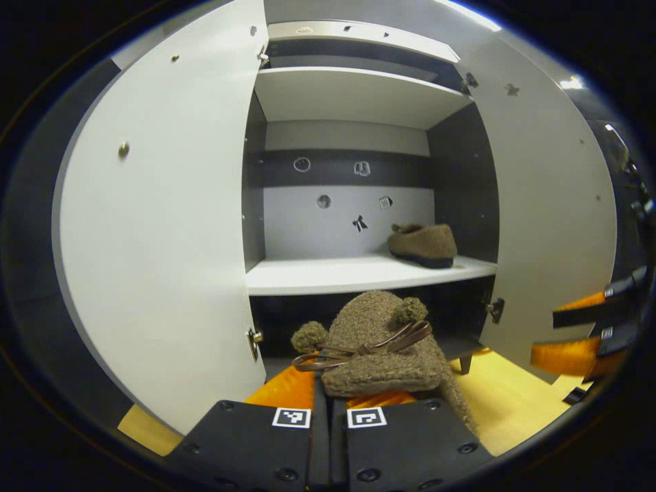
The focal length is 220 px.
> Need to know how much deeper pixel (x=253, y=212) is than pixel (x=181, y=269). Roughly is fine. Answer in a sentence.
The depth of pixel (x=253, y=212) exceeds that of pixel (x=181, y=269) by 0.33 m.
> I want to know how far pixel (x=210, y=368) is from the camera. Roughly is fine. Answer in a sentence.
Measured from the camera, pixel (x=210, y=368) is 0.15 m away.
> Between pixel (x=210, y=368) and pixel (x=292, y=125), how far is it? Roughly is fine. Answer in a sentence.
A straight line from pixel (x=292, y=125) to pixel (x=210, y=368) would be 0.69 m long.
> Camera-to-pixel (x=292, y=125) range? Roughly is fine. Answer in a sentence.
The camera sees pixel (x=292, y=125) at a depth of 0.57 m.
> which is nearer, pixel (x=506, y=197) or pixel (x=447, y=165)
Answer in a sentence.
Measured from the camera, the closer of pixel (x=506, y=197) and pixel (x=447, y=165) is pixel (x=506, y=197).
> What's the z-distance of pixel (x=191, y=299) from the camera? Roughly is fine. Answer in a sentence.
The camera sees pixel (x=191, y=299) at a depth of 0.15 m.
